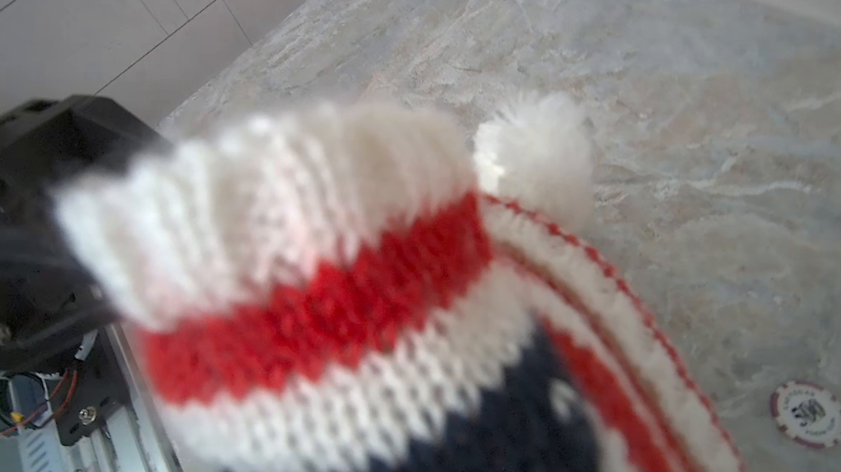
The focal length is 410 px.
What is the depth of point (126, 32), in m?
0.57
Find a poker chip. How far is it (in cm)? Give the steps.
Location: (809, 413)
Endpoints: (793, 439), (825, 389)
Span in pixels = √((825 − 793)² + (439 − 389)²) = 59 px
Real span ≈ 4.0 cm
Distance from the camera = focal length × real span ÷ span in pixels = 410 × 4.0 ÷ 59 = 27.8 cm
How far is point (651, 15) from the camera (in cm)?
45.5
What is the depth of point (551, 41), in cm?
47.6
